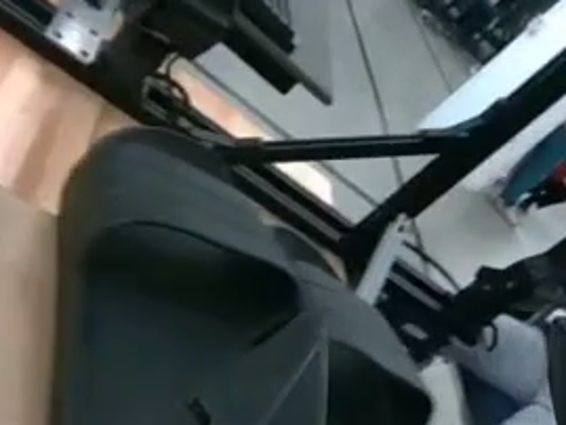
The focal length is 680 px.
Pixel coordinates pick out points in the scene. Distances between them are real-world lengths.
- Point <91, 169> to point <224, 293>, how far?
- The distance is about 9.4 cm.
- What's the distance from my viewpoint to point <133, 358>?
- 30.7 cm, roughly.
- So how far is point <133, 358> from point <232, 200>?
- I get 11.4 cm.
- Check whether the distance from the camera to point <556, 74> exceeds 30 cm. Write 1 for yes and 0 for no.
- 1
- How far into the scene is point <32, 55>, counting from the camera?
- It's about 71.7 cm away.
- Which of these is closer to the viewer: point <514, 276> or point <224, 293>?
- Point <224, 293> is the nearer one.
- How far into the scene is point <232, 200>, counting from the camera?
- Roughly 38.9 cm.
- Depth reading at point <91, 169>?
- I'd estimate 37.1 cm.
